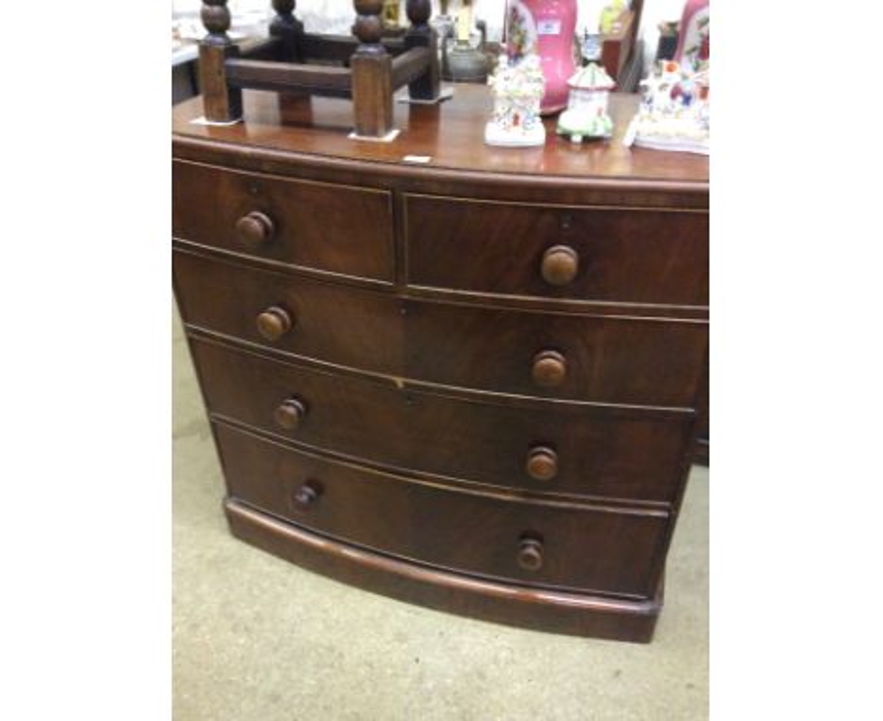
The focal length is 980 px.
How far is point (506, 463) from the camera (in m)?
2.019
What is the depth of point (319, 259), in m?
1.869
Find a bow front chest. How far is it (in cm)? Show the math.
Position in the image: (449, 352)
Opposite edges: (174, 125), (668, 536)
Span in the image = sqrt((668 - 174)**2 + (536 - 125)**2) = 643 px
Physical span ~ 126.2 cm
Depth = focal length * physical span / span in the image = 980 * 126.2 / 643 = 192.3 cm
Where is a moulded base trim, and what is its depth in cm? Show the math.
Position in the image: (448, 586)
Opposite edges: (233, 533), (651, 635)
Span in the image = sqrt((651 - 233)**2 + (635 - 533)**2) = 430 px
Physical span ~ 101.1 cm
Depth = focal length * physical span / span in the image = 980 * 101.1 / 430 = 230.4 cm
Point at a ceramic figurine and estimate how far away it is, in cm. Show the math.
Position in the image: (674, 112)
Opposite edges: (661, 150), (685, 72)
Span in the image = sqrt((685 - 661)**2 + (150 - 72)**2) = 82 px
Physical span ~ 14.5 cm
Depth = focal length * physical span / span in the image = 980 * 14.5 / 82 = 173.3 cm
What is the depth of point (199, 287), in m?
2.058
